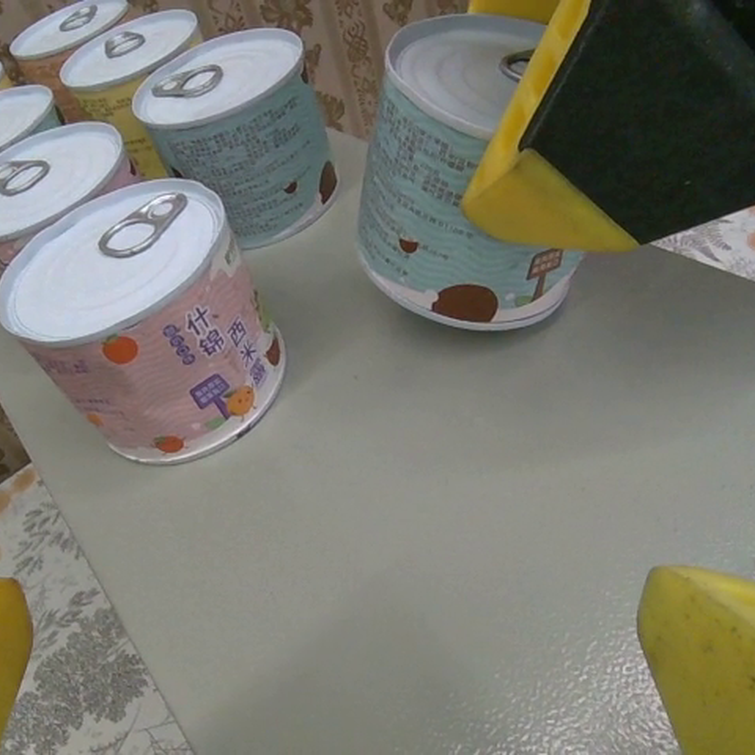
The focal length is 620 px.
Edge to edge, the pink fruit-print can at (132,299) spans 0.066m.
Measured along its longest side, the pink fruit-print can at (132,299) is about 0.095m.
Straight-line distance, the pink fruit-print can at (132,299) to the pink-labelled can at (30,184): 0.105m.
